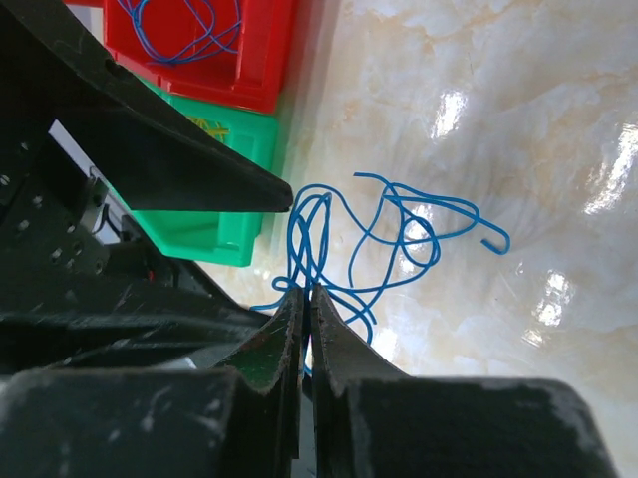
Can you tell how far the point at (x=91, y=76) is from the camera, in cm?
12.2 centimetres
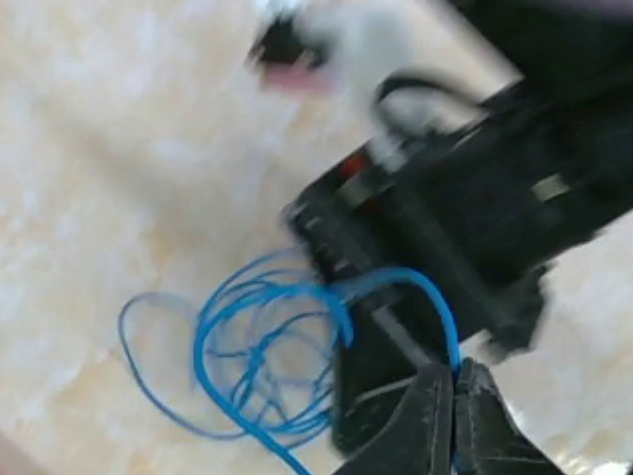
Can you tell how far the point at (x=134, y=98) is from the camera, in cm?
44.6 centimetres
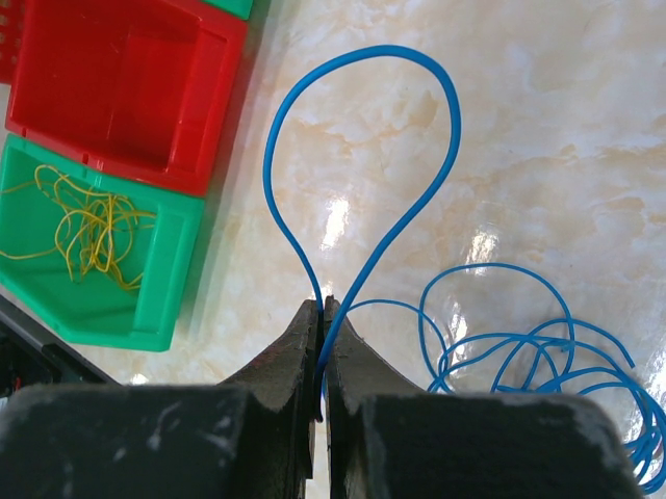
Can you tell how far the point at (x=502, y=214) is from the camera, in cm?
21.1 centimetres
